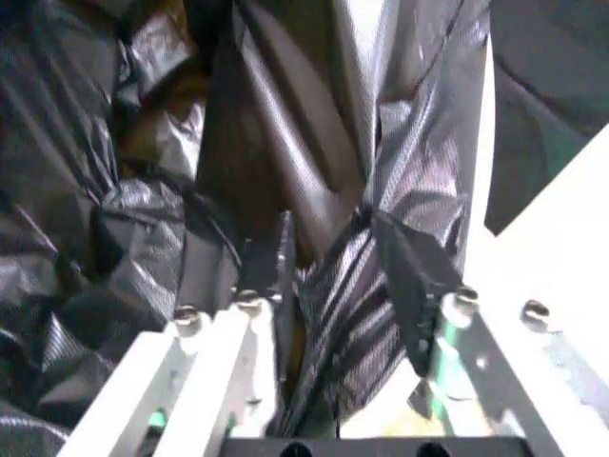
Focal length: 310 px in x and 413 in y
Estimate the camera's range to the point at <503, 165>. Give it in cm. 34.6 cm.
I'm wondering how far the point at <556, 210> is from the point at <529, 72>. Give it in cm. Close to 16.8 cm.
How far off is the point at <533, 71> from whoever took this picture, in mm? It's about 299 mm away.
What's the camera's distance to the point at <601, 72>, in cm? Approximately 27.1 cm.
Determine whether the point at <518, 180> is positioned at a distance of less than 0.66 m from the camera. Yep.
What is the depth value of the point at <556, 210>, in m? Around 0.390 m.
